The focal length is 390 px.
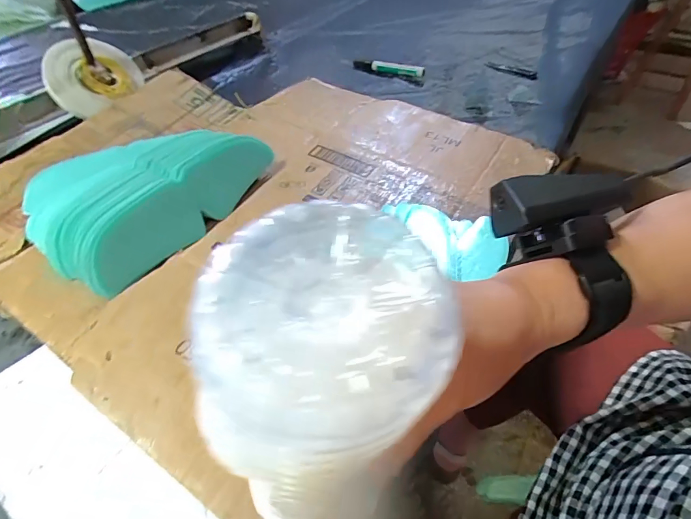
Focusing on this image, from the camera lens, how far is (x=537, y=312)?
193 millimetres

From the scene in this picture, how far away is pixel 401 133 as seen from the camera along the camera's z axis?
0.532 meters

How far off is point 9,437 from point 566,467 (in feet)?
1.657

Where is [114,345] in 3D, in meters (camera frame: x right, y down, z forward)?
(-0.191, 0.071, 0.325)

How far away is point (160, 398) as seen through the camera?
30.0cm

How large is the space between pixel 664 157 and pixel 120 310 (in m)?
2.018

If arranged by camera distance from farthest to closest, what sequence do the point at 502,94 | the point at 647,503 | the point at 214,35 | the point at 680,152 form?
the point at 680,152
the point at 214,35
the point at 502,94
the point at 647,503

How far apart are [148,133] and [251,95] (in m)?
0.205

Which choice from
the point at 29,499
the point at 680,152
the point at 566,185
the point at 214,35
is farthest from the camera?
the point at 680,152

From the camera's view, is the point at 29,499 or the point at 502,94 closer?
the point at 29,499

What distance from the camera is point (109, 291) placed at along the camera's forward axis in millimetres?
362

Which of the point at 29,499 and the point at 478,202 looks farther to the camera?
the point at 478,202

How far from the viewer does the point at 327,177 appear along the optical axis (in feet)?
1.557

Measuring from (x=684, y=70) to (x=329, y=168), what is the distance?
7.606 ft

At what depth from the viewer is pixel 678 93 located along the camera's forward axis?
1.762m

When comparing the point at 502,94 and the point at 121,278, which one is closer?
the point at 121,278

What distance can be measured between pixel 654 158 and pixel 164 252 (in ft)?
6.399

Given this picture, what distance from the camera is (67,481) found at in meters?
0.268

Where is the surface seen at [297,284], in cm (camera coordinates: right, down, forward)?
(-1.6, 0.9, 13.4)

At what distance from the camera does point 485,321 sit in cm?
18.3

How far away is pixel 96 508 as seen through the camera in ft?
0.850

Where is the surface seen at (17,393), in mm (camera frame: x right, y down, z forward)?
(-264, 108, 316)

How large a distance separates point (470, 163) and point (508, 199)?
0.294 m
